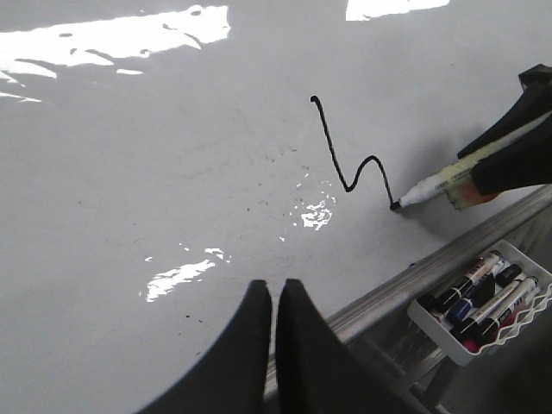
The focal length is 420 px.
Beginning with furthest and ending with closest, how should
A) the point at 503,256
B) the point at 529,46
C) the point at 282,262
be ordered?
the point at 503,256 → the point at 529,46 → the point at 282,262

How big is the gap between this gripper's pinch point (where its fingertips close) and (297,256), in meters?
0.155

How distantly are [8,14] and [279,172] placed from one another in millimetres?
166

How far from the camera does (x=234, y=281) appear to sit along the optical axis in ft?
0.807

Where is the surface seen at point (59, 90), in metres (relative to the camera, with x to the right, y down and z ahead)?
(-0.109, -0.050, 0.215)

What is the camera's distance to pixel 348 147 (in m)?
0.308

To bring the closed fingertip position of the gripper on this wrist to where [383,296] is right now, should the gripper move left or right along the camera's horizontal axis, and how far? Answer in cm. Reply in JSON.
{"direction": "right", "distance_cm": 7.5}

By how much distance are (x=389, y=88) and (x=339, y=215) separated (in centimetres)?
11.9

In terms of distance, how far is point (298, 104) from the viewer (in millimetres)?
292

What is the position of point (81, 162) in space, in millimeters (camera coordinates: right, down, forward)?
(-98, -14, 215)

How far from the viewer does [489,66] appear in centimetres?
41.7

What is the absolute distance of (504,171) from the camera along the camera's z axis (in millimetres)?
285

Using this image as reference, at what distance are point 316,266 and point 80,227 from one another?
0.469 feet

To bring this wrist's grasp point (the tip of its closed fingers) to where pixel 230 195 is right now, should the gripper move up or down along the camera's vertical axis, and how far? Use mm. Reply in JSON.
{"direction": "up", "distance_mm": 30}

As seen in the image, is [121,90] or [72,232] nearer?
[72,232]

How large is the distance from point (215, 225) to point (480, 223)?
248 mm

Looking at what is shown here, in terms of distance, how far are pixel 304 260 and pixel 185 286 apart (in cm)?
8.0

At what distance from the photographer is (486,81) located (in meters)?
0.411

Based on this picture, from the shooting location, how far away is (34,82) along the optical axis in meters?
0.210

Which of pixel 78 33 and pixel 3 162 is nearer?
pixel 3 162

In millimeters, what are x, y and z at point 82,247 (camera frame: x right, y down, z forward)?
(-95, 28, 209)

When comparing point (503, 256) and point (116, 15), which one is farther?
point (503, 256)

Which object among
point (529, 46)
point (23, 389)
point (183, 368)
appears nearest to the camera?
point (23, 389)

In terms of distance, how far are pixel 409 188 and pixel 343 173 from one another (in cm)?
6.5

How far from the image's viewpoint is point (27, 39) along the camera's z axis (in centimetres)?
21.1

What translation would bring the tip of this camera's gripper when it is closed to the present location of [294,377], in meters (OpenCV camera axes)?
(0.003, -0.001, -0.043)

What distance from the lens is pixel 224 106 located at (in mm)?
262
